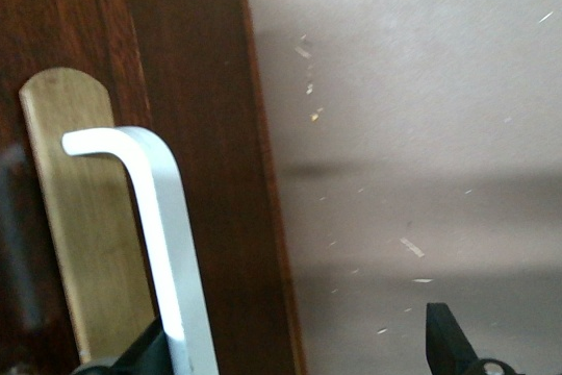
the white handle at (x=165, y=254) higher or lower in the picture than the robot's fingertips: higher
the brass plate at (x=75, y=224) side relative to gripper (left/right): left
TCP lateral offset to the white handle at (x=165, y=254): 4.2 centimeters left
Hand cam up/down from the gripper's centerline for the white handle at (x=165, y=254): up
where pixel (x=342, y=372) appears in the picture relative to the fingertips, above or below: below
